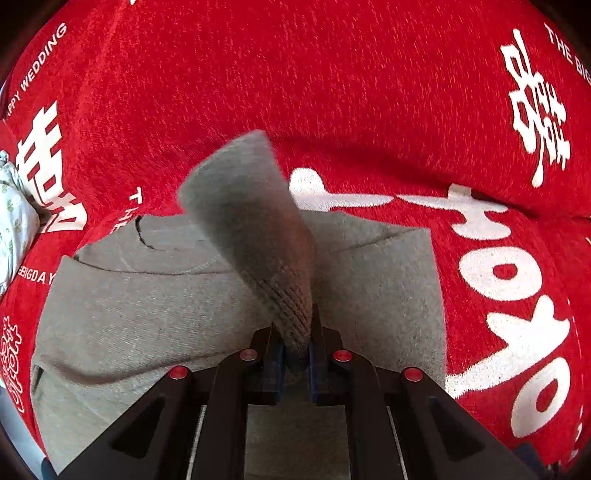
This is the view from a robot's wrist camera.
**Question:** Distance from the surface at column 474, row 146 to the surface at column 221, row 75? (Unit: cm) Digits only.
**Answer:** 24.0

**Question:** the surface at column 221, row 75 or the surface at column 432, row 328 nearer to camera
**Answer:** surface at column 432, row 328

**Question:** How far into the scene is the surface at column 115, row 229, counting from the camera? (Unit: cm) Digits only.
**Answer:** 24.6

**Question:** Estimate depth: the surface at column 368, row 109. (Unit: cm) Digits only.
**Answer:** 15.0

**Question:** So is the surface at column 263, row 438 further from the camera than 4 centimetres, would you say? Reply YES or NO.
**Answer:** YES

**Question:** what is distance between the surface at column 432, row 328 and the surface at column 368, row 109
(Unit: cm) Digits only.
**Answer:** 16.6

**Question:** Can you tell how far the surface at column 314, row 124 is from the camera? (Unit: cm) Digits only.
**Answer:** 16.8

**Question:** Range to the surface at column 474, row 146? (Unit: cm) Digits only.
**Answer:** 15.0

